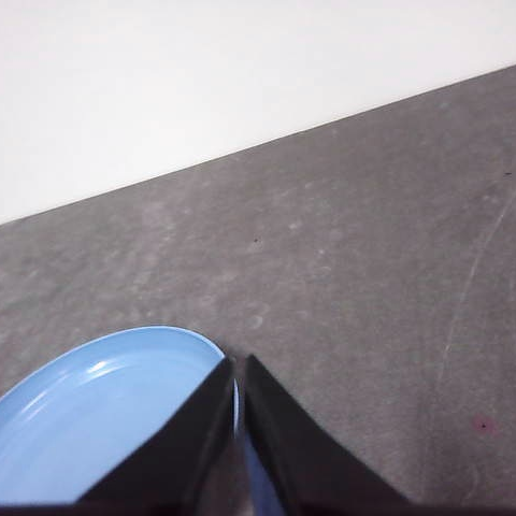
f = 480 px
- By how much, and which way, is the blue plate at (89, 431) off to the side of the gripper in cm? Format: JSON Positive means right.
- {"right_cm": -9.7}
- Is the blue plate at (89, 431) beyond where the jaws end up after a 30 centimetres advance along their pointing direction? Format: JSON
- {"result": false}
